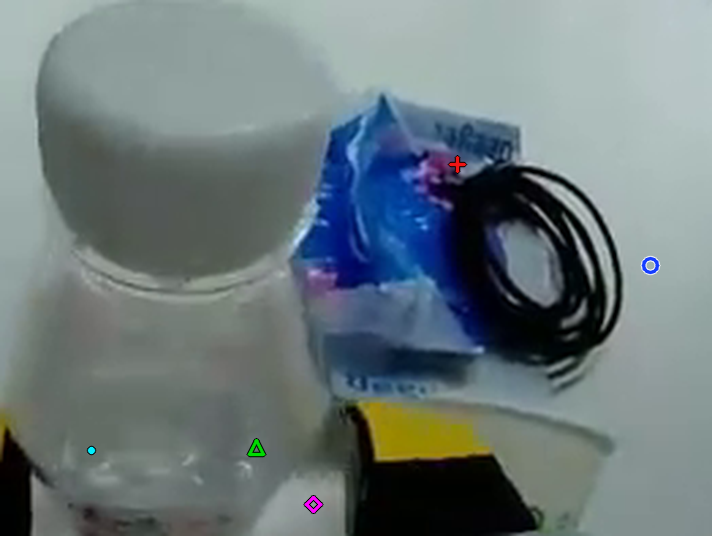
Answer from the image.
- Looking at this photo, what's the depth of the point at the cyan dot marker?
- 7.6 centimeters
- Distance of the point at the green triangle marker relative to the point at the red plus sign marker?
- 26.5 centimeters
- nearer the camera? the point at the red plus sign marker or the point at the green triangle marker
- The point at the green triangle marker
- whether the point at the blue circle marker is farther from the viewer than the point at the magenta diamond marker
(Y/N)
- Y
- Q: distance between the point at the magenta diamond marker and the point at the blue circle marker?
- 27.0 centimeters
